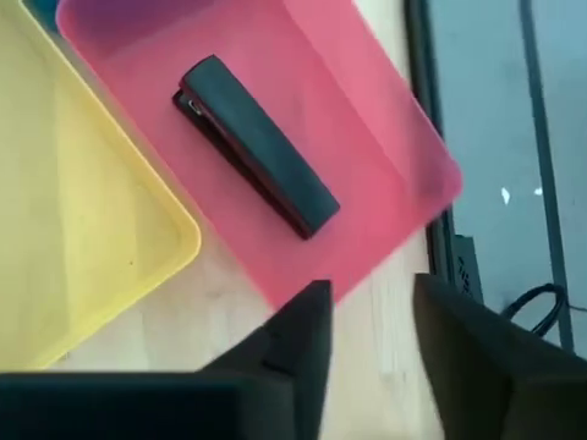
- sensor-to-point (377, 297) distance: 13.9 inches
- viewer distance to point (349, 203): 13.9 inches
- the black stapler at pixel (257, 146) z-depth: 11.2 inches
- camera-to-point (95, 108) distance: 9.9 inches
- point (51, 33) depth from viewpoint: 10.0 inches
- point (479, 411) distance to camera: 2.5 inches
